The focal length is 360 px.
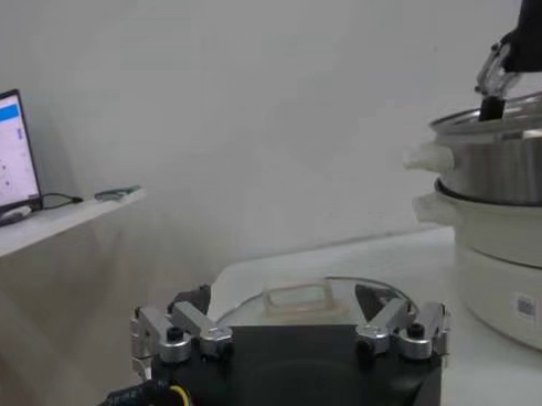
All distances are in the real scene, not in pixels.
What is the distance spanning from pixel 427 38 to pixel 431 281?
0.42 meters

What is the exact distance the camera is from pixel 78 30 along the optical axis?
738 mm

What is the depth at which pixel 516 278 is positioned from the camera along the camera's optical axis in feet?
1.07

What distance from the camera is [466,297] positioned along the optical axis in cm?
41.1

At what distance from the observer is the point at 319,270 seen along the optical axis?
63.7cm

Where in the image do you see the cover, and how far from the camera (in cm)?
(295, 299), 46.8 cm

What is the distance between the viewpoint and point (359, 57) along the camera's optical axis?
661 mm

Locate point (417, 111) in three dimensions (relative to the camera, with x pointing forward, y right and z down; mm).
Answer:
(666, 268, -166)

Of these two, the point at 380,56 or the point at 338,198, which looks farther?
the point at 338,198

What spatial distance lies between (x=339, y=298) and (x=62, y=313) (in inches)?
29.88

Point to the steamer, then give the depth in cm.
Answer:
(538, 167), 28.3 cm

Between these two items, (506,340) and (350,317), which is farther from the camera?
(350,317)

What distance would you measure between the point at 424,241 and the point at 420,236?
0.03 meters

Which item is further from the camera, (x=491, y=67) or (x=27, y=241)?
(x=27, y=241)

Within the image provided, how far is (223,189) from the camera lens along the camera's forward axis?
76.3cm

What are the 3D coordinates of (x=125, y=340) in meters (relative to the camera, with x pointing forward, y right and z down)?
(0.895, -0.365, 0.344)

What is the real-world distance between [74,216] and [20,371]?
77.0 cm

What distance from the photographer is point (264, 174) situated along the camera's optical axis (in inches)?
29.21

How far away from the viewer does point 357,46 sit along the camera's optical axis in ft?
2.16
